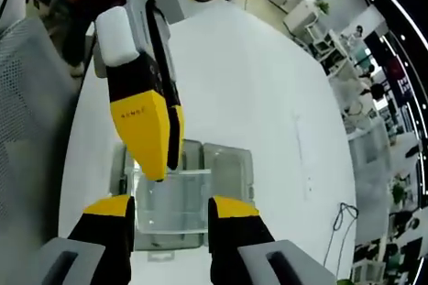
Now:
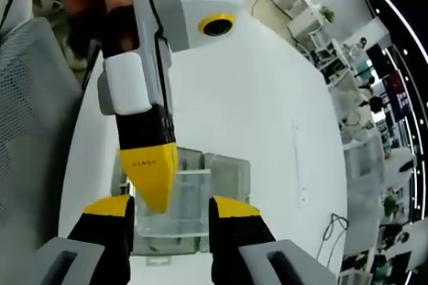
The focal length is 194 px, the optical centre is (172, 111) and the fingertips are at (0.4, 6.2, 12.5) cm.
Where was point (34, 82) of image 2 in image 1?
[30, 80]
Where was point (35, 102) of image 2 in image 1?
[31, 100]
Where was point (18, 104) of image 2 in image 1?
[15, 101]
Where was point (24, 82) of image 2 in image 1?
[20, 78]
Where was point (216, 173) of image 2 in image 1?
[217, 166]
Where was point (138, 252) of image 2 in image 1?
[140, 247]
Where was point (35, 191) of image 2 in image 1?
[34, 194]
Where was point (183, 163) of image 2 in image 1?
[183, 157]
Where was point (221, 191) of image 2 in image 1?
[222, 182]
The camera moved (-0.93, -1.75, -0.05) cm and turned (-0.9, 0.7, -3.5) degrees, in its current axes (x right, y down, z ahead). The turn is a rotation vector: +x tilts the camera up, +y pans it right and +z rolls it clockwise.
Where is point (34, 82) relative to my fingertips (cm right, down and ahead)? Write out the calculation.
Same point in image 1: (30, 80)
Lens distortion: too large to triangulate
Estimated depth ≈ 18.1 cm
Right of the camera ≈ -15.9 cm
Down from the camera ≈ -3.4 cm
From the fingertips = (right, down, depth) - fingertips = (-15.9, -3.4, 18.1) - (0.4, 6.2, 12.5) = (-16.3, -9.6, 5.6) cm
Between the fingers? no
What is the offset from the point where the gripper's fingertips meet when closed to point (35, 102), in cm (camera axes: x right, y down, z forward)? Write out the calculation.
Same point in image 1: (31, 100)
Lens distortion: too large to triangulate
Estimated depth ≈ 19.2 cm
Right of the camera ≈ -16.5 cm
Down from the camera ≈ -1.1 cm
From the fingertips = (right, down, depth) - fingertips = (-16.5, -1.1, 19.2) - (0.4, 6.2, 12.5) = (-16.9, -7.3, 6.7) cm
Between the fingers? no
